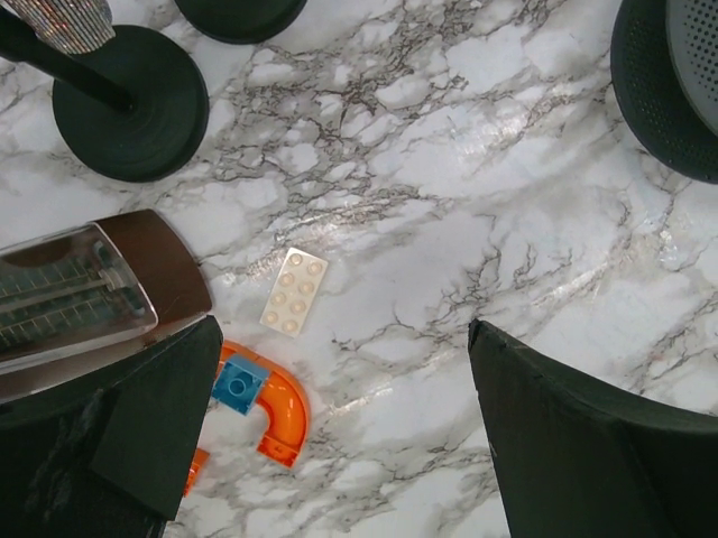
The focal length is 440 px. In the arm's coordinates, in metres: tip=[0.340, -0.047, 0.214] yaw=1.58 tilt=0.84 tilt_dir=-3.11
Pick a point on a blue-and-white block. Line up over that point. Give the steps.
Blue-and-white block: pixel (240, 381)
Spot straight below the gripper: (361, 288)
Offset right in the picture ≈ -0.088 m
Offset up in the picture ≈ -0.066 m
Picture right, in the arm's axes = (cos(yaw), sin(yaw)) = (cos(1.58), sin(1.58)) = (-0.009, 1.000)
Picture up, in the arm's axes = (-sin(yaw), cos(yaw)) = (-1.000, -0.009)
Move = offset right * picture right + offset up * picture up = -0.088 * (-0.009, 1.000) + (-0.066) * (-1.000, -0.009) = (0.067, -0.087) m
Target = tip + move = (0.340, -0.047) + (0.067, -0.087) = (0.407, -0.134) m
Length of the move = sqrt(0.067^2 + (-0.087)^2) = 0.110 m
Already lined up (within 0.02 m)? 0.110 >= 0.02, so no
